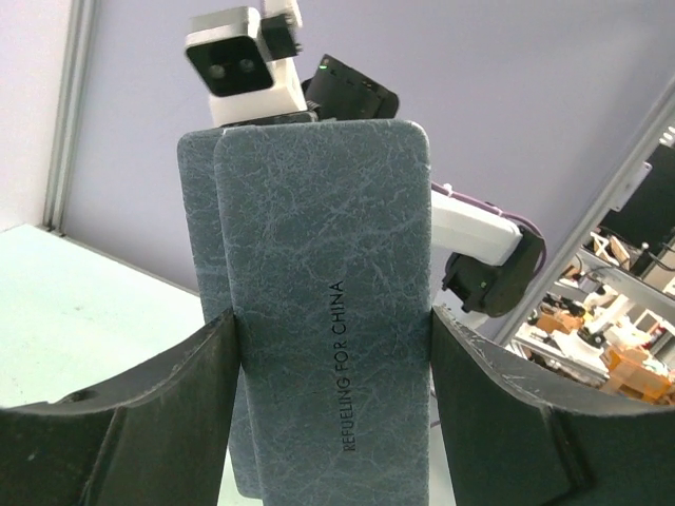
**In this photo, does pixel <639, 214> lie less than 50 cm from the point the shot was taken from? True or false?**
false

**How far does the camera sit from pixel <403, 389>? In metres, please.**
0.142 m

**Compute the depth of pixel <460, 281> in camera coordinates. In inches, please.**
21.9 in

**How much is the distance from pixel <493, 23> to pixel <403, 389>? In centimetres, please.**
76.8 cm

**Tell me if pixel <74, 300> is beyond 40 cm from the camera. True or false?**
true

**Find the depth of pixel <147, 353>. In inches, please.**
27.7 in

